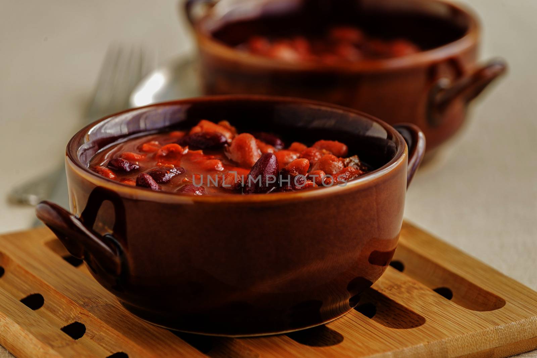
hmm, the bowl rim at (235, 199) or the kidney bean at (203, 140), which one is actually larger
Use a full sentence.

Setting the bowl rim at (235, 199) against the kidney bean at (203, 140), the bigger one is the bowl rim.

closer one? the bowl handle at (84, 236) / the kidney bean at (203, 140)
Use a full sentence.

Out of the bowl handle at (84, 236) and the kidney bean at (203, 140), closest to the camera is the bowl handle.

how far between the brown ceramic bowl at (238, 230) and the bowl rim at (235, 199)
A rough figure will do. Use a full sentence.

The distance from the brown ceramic bowl at (238, 230) to the bowl rim at (235, 199) is 0.01 metres.

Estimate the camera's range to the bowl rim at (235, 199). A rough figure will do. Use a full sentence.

Seen from the camera, the bowl rim at (235, 199) lies at a depth of 0.36 metres.

